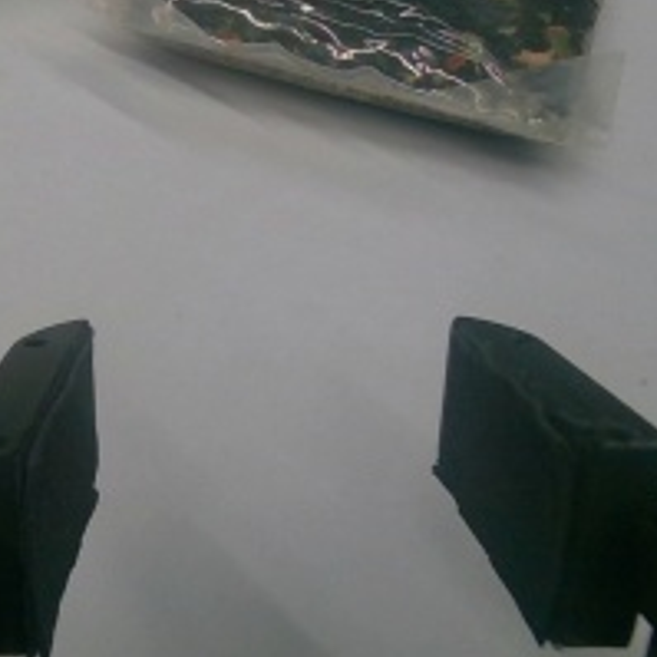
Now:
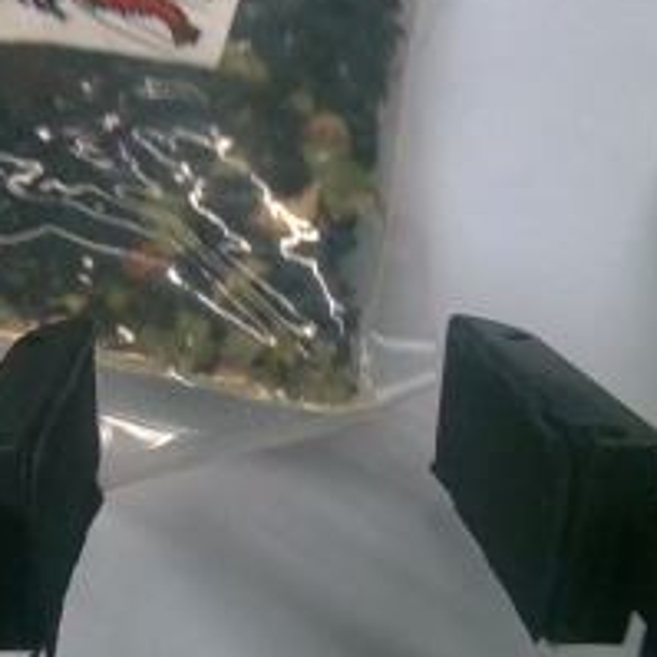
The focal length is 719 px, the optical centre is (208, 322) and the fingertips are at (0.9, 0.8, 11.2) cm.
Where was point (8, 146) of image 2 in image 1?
out of view
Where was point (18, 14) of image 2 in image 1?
out of view
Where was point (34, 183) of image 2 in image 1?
[402, 13]
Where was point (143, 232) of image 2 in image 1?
[459, 47]
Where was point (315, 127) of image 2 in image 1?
[550, 29]
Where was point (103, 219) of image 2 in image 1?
[438, 37]
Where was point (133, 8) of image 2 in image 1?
out of view
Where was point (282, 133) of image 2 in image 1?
[533, 27]
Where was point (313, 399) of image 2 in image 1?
[545, 133]
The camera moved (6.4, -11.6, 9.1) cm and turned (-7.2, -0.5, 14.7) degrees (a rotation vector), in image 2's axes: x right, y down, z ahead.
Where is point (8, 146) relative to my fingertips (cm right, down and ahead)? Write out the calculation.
Match in image 1: out of view, so can't triangulate
Estimated depth ≈ 13.1 cm
Right of the camera = (x − centre x) × depth / focal length = (8 − 208) × 13.1 / 719 = -3.6 cm
Down from the camera = (y − centre y) × depth / focal length = (146 − 322) × 13.1 / 719 = -3.2 cm
From the fingertips = (right, down, depth) − fingertips = (-3.6, -3.2, 13.1) − (0.9, 0.8, 11.2) = (-4.5, -4.0, 1.9) cm
Between the fingers? no
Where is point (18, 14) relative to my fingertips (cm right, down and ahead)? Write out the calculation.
Match in image 1: out of view, so can't triangulate
Estimated depth ≈ 14.5 cm
Right of the camera = (x − centre x) × depth / focal length = (18 − 208) × 14.5 / 719 = -3.8 cm
Down from the camera = (y − centre y) × depth / focal length = (14 − 322) × 14.5 / 719 = -6.2 cm
From the fingertips = (right, down, depth) − fingertips = (-3.8, -6.2, 14.5) − (0.9, 0.8, 11.2) = (-4.7, -7.0, 3.3) cm
Between the fingers? no
